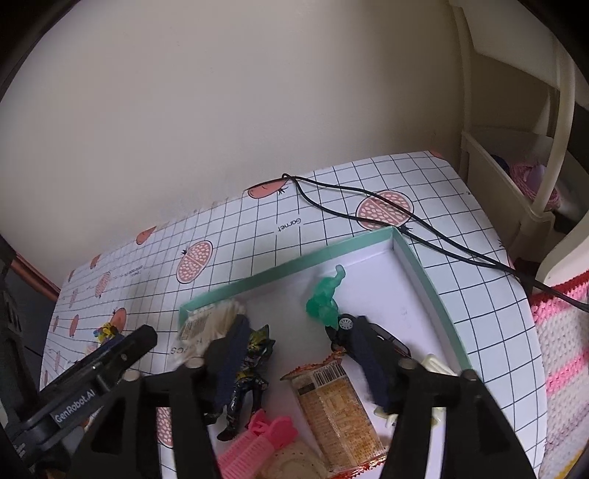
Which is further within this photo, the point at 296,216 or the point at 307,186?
the point at 307,186

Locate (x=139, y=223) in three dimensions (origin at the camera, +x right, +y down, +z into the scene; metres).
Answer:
(-0.390, -0.090, 0.452)

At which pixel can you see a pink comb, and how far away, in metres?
(258,442), 0.113 metres

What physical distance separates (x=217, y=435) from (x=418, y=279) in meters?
0.229

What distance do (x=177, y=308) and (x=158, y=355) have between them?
6.9 centimetres

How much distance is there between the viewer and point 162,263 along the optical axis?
0.325 m

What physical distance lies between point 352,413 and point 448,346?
8.7cm

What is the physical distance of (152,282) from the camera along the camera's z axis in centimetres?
30.8

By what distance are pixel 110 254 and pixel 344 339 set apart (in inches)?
23.44

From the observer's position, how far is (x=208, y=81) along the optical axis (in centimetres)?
24.1

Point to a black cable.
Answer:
(358, 218)

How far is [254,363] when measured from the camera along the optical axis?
16.4 centimetres

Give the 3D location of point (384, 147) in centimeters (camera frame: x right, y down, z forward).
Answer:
(14.8, -19.3, 33.5)

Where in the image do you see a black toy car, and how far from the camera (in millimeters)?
(344, 326), 153 millimeters

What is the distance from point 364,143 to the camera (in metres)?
0.334

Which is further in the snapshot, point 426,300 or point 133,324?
point 133,324

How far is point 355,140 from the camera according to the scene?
33.0 cm

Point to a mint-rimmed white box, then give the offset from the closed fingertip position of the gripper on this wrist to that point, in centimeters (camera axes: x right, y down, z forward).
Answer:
(295, 262), offset (-0.4, -3.4, 7.7)

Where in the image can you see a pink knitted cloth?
(563, 350)

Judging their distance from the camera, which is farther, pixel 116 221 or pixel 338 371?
pixel 116 221

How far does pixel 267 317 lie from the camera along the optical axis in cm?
21.1

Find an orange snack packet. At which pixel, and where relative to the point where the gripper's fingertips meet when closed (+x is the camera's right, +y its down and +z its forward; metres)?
[335, 405], offset (0.024, 0.061, -0.002)

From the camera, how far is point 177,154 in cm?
33.7
